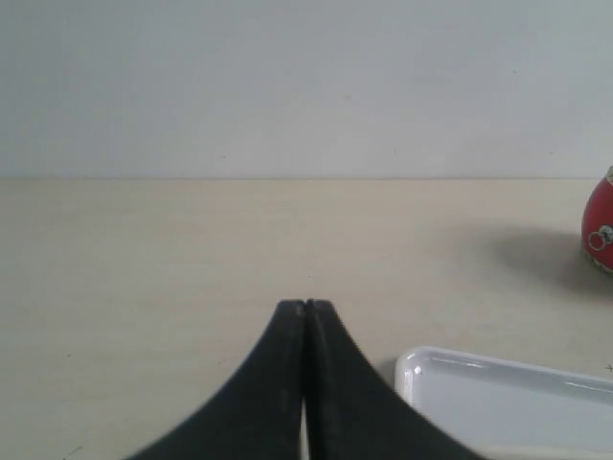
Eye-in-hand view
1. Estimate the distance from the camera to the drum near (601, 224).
about 495 mm
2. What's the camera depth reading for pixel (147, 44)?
about 586 mm
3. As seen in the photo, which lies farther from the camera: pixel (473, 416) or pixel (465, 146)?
pixel (465, 146)
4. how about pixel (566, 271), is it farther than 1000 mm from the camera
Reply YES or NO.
NO
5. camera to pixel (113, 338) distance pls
about 396 mm
